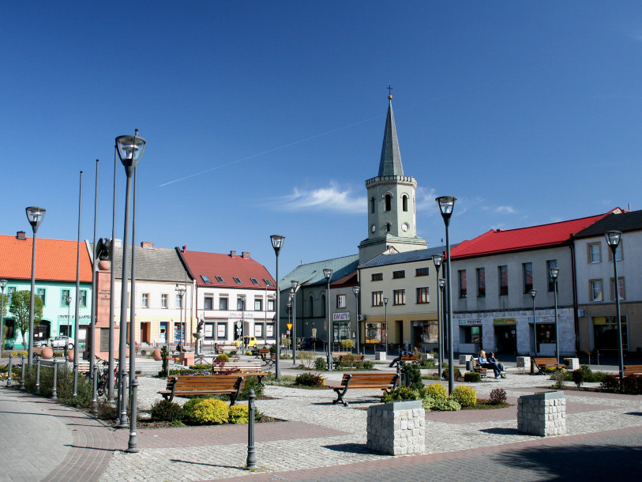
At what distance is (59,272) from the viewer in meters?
62.5

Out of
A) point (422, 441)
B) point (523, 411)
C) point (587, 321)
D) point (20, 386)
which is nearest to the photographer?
point (422, 441)

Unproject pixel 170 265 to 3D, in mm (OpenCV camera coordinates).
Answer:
(-16391, 2721, 69990)

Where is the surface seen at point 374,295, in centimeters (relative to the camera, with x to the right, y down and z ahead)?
(550, 553, 6526)

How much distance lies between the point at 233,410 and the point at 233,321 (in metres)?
59.3

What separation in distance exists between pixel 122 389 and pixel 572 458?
319 inches

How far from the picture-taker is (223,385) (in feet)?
51.9

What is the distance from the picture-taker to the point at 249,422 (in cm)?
909

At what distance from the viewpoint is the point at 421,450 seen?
10194mm

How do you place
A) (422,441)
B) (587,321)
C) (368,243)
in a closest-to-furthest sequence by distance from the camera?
(422,441), (587,321), (368,243)

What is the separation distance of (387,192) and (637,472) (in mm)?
68675

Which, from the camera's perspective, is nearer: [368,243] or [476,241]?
[476,241]

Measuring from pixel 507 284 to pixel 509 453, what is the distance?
139 feet

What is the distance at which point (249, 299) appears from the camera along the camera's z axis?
73466 mm

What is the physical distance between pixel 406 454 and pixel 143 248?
64.2m

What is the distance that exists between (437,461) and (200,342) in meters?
42.1

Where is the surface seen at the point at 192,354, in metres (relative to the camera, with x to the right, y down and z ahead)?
(-6.42, 5.66, 31.94)

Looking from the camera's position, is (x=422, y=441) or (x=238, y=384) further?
(x=238, y=384)

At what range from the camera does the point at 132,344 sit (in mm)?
12336

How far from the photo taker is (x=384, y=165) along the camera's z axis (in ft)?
255

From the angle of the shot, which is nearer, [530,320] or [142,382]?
[142,382]

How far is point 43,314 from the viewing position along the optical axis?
194 ft

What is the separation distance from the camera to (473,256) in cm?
5355
